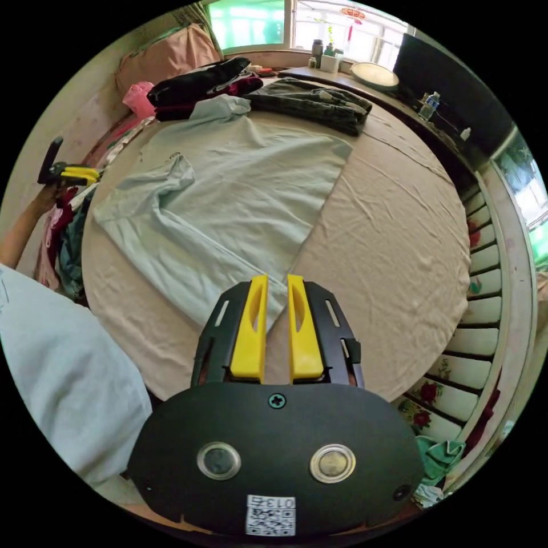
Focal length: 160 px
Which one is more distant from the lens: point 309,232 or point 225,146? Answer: Point 225,146
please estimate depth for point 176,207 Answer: Approximately 231 mm
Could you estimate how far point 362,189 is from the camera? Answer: Approximately 247 mm
